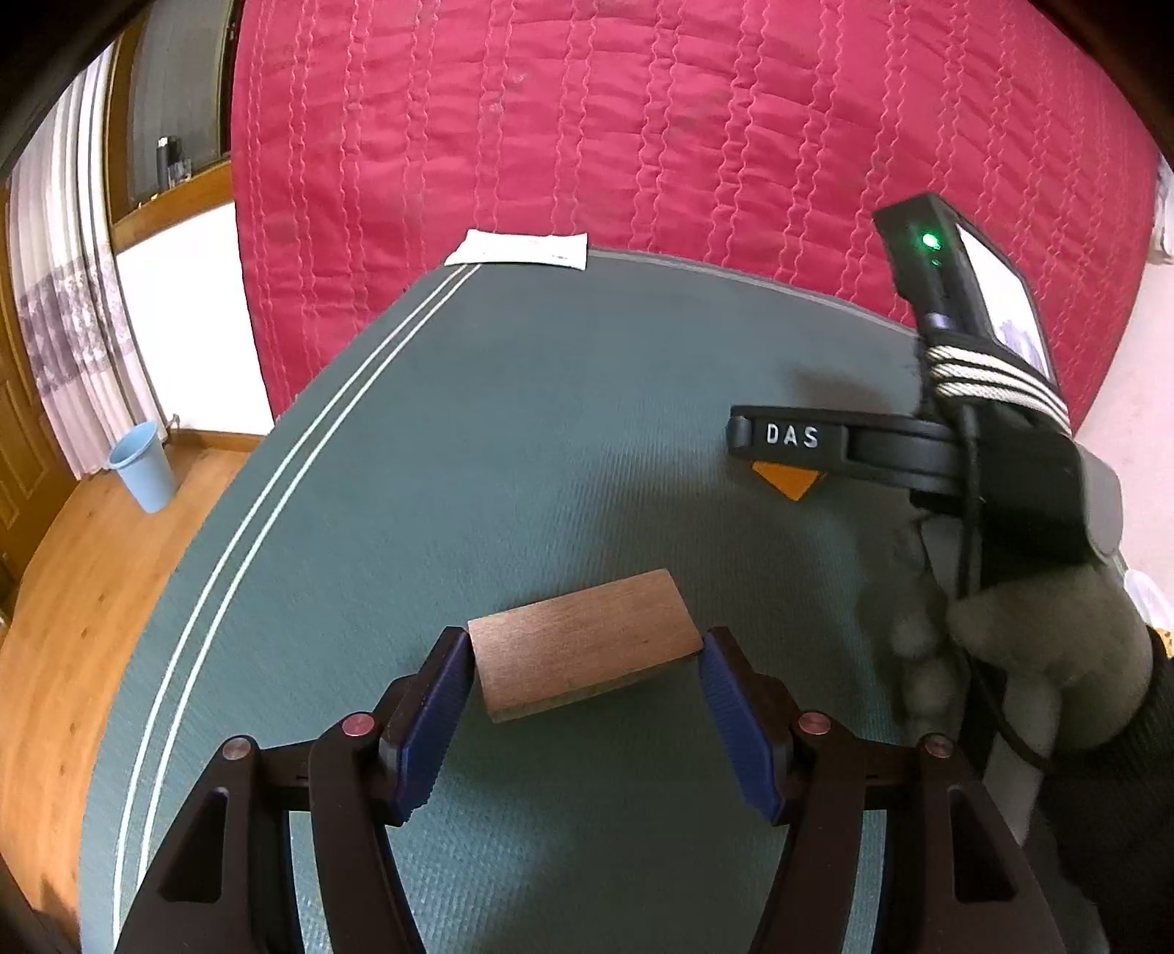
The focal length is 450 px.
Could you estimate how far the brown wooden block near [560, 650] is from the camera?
The brown wooden block near [560, 650] has a depth from the camera of 0.113 m.
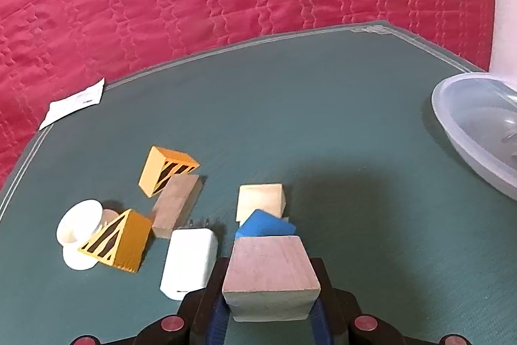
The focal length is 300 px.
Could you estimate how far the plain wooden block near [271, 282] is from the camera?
The plain wooden block near [271, 282] has a depth from the camera of 0.093 m.
